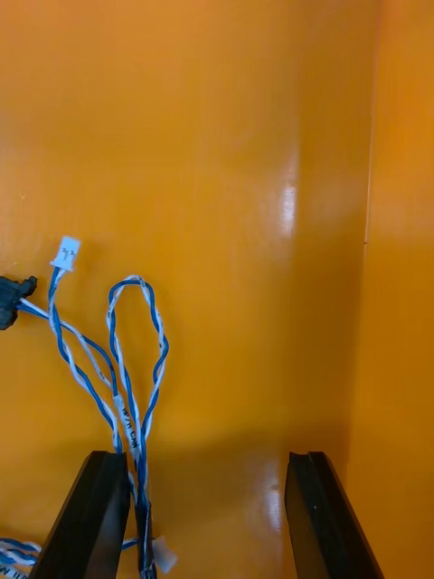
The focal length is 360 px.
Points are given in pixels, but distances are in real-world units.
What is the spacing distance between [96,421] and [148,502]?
0.101 feet

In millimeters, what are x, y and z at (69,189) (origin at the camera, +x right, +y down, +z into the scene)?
(-38, -27, 97)

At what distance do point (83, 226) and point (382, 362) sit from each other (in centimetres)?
9.7

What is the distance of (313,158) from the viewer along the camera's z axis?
4.27 inches

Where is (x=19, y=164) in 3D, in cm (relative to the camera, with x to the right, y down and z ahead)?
(-5.1, -3.3, 9.5)

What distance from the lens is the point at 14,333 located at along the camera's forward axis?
0.099 metres

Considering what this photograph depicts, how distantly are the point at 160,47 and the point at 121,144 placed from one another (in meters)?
0.029

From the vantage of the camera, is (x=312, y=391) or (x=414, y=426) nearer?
(x=414, y=426)

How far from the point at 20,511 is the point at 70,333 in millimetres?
56

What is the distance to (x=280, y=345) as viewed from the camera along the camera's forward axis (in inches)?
4.46

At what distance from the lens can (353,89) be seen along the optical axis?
10.8 centimetres

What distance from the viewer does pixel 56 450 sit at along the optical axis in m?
0.104

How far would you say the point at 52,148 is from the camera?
0.096 meters

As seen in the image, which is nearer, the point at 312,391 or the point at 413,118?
the point at 413,118

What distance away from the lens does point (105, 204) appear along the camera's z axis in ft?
0.326

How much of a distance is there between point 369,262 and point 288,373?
44 millimetres

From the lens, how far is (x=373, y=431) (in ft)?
0.364

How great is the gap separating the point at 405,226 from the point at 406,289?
0.058ft

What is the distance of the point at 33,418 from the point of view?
0.102 m

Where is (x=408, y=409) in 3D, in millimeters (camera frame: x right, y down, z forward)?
(55, 34, 99)
